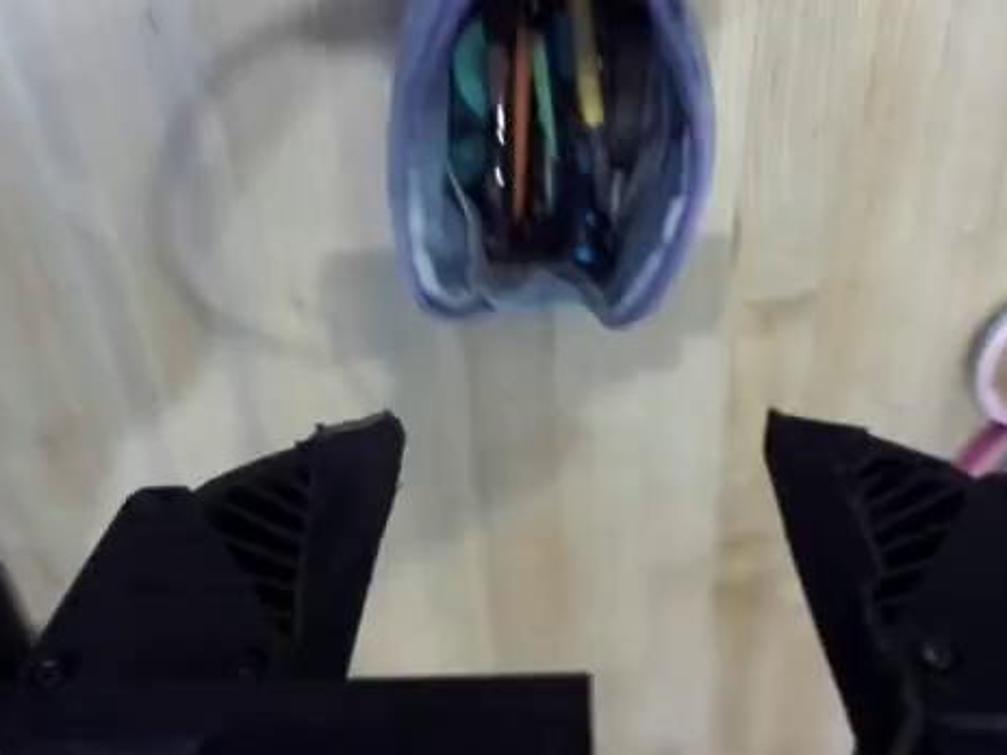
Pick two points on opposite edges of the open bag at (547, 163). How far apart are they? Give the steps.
True span: about 10.6 cm
Edge pixels: (387, 163), (710, 163)
Span in the image = 710 - 387 = 323 px
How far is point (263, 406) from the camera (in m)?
0.39
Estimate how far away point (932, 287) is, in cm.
41.7
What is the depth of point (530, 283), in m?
0.34
